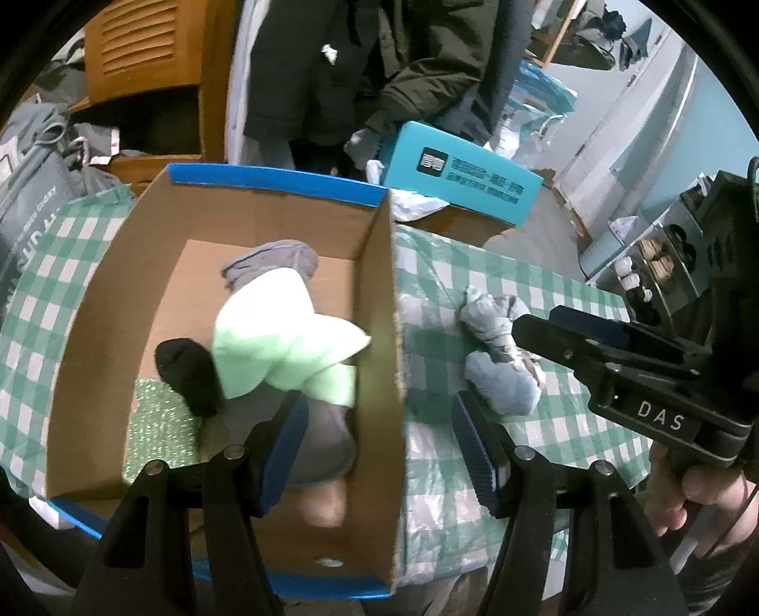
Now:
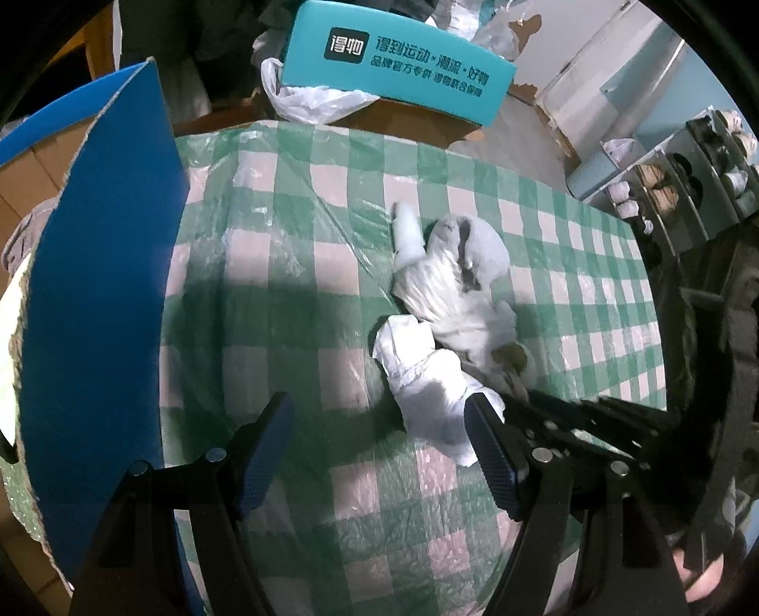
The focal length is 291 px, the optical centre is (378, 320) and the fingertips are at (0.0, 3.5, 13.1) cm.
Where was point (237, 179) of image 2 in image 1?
[399, 263]
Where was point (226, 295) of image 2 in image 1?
[404, 328]
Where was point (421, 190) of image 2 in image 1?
[488, 280]
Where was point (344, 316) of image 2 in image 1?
[456, 348]
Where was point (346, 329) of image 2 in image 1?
[455, 355]
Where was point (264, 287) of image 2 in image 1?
[421, 327]
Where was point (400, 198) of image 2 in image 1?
[477, 285]
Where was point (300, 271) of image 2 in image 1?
[436, 321]
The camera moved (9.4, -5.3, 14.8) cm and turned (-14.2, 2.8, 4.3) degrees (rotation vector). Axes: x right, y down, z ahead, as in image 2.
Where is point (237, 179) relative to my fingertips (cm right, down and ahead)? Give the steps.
Same point in image 1: (399, 263)
Lens distortion: too large to triangulate
Depth ≈ 16.2 cm
Right of the camera ≈ -9.4 cm
Down from the camera ≈ -9.4 cm
From the fingertips = (right, down, depth) − fingertips = (-9.4, -9.4, 16.2) − (0.0, 3.5, 13.1) = (-9.4, -12.9, 3.1) cm
Would the fingertips close on that exact spot? no
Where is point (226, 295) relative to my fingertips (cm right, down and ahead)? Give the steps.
Same point in image 1: (404, 328)
Lens distortion: too large to triangulate
Depth ≈ 14.5 cm
Right of the camera ≈ -8.3 cm
Down from the camera ≈ -1.3 cm
From the fingertips = (right, down, depth) − fingertips = (-8.3, -1.3, 14.5) − (0.0, 3.5, 13.1) = (-8.3, -4.8, 1.4) cm
Would the fingertips close on that exact spot? no
